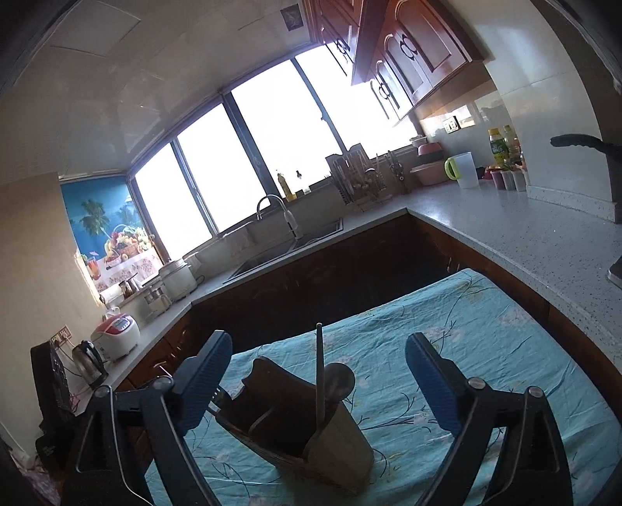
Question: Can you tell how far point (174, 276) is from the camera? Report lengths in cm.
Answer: It's roughly 166.1cm from the lens.

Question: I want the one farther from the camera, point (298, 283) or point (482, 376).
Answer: That's point (298, 283).

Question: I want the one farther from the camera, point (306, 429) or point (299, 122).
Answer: Point (299, 122) is farther.

